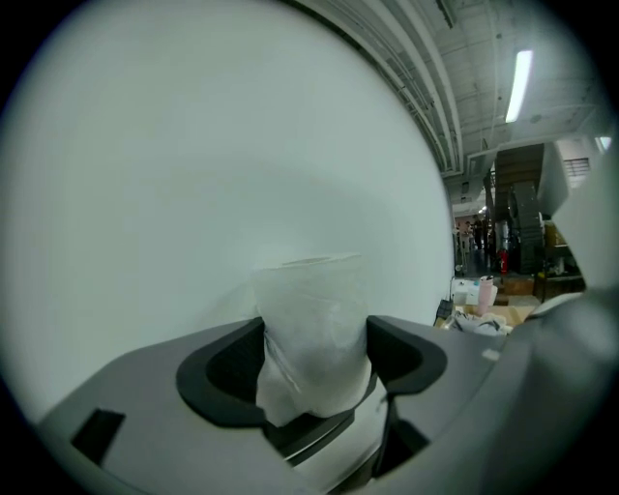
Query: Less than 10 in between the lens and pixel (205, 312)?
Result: Yep.
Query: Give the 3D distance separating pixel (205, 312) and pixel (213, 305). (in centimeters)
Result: 1.0 cm.
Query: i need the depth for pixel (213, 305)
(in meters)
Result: 0.112 m.
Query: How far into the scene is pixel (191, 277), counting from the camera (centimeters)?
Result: 10.4 cm.
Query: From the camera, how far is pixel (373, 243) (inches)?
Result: 10.7 in.
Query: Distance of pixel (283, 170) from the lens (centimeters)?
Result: 16.2 cm.
